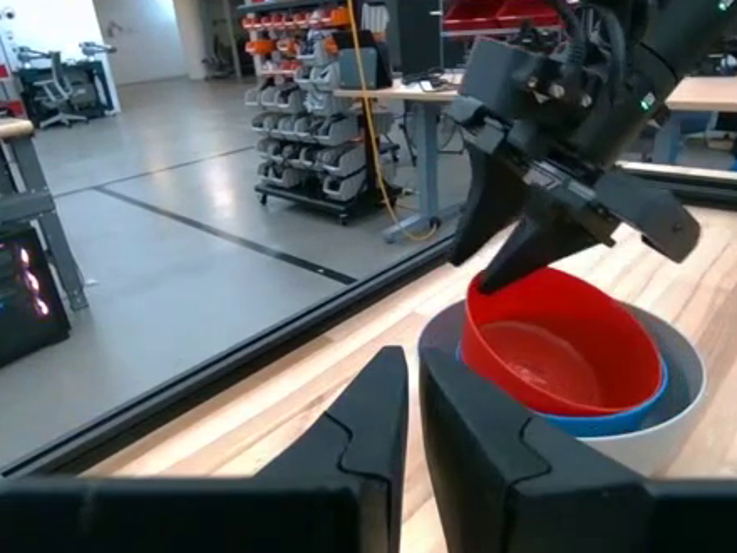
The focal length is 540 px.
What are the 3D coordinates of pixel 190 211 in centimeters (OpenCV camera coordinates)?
(-107.6, -38.9, 326.4)

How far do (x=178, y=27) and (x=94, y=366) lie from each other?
4.47 meters

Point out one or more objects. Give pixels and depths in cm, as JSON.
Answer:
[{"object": "light blue bowl", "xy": [612, 423], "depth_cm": 24.6}, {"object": "red bowl", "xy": [561, 344], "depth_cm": 33.2}]

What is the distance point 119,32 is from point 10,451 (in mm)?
4753

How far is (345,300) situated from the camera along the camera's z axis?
1.620ft

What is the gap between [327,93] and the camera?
2.63 meters

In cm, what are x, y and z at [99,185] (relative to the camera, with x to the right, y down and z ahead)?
(-190.2, -64.6, 381.0)

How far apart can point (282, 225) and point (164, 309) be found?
3.052 feet

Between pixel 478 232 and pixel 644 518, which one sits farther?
pixel 478 232

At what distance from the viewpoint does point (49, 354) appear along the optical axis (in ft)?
6.36

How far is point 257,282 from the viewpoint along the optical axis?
2.33 metres

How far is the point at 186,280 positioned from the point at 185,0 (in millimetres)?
3847

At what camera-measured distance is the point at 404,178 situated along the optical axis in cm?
328.1

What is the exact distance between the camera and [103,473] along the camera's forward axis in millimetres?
330

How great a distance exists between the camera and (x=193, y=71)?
5.40 metres

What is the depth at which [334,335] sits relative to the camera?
45.9 cm

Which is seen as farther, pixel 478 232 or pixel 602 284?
pixel 602 284
